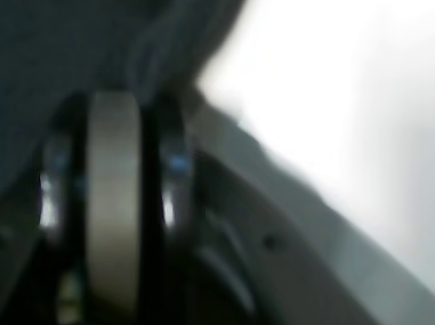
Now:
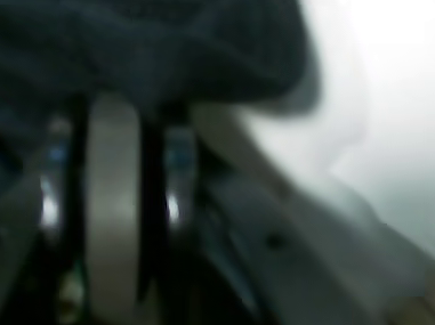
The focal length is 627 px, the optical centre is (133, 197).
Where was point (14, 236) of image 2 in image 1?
on the gripper
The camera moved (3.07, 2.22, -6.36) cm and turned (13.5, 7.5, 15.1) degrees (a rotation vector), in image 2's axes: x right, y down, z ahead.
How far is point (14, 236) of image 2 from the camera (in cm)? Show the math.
Match in image 1: it moves with the camera, so can't triangulate
Depth by eye ≈ 8.7 cm
